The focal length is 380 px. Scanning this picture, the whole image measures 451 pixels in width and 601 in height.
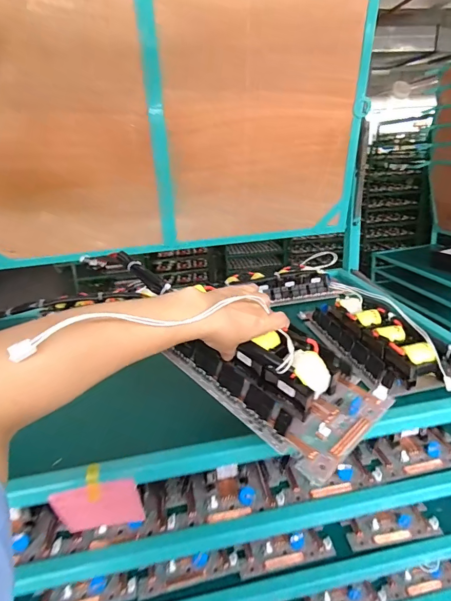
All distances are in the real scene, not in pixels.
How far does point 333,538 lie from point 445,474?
0.611 ft

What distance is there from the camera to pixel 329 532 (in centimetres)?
57.5

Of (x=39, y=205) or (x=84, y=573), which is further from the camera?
(x=39, y=205)

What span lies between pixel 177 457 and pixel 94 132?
1.870ft

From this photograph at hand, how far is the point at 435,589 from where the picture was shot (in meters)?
0.608

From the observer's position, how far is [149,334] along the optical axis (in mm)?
298

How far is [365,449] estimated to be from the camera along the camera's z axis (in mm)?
562

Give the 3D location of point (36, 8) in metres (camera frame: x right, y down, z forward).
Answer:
(-0.303, -0.469, 0.586)

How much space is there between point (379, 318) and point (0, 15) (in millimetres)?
782

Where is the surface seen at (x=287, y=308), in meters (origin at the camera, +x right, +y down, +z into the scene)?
(0.128, 0.015, 0.787)

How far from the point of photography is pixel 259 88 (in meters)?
0.716

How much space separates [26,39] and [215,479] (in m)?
0.767

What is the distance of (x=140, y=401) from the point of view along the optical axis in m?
0.550

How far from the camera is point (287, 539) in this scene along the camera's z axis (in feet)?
1.858

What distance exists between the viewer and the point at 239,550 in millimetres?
558

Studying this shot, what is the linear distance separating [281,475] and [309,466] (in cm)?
21.2

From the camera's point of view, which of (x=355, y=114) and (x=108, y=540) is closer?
(x=108, y=540)

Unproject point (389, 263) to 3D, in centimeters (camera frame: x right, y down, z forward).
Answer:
(115.9, -26.6, 265.3)

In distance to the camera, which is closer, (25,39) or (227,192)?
(25,39)

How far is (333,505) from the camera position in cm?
49.3

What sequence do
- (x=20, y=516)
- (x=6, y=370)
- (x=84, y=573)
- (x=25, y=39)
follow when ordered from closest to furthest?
1. (x=6, y=370)
2. (x=84, y=573)
3. (x=20, y=516)
4. (x=25, y=39)

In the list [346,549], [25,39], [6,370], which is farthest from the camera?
[25,39]

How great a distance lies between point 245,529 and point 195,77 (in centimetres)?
71.9
